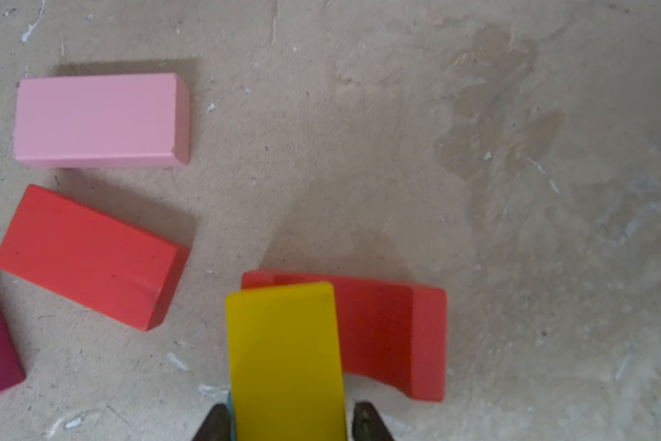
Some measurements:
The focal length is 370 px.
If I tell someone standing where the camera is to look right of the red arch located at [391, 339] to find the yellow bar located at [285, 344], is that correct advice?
No.
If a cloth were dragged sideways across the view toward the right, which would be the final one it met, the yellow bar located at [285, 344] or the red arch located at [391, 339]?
The red arch.
